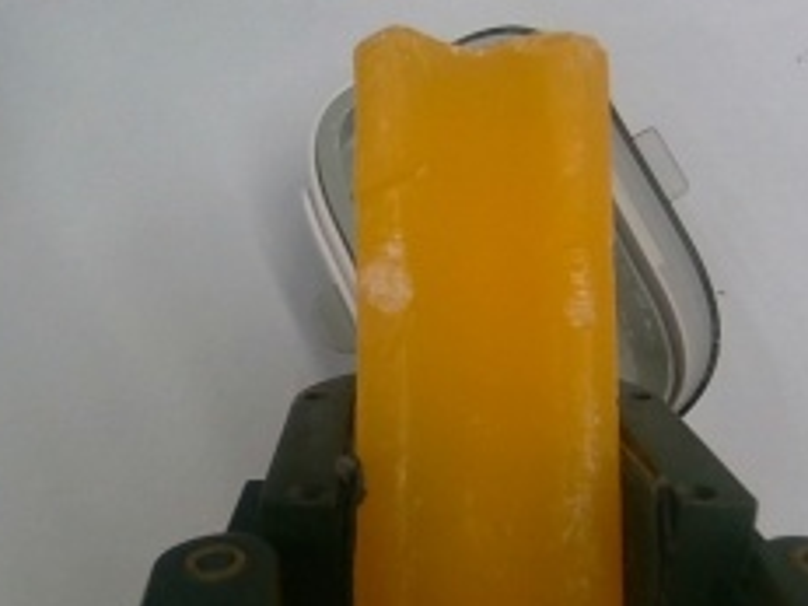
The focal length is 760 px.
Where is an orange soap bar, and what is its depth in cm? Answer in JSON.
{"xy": [487, 422], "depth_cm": 8.4}
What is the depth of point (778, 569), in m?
0.07
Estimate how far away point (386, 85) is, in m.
0.09
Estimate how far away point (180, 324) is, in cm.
24.1
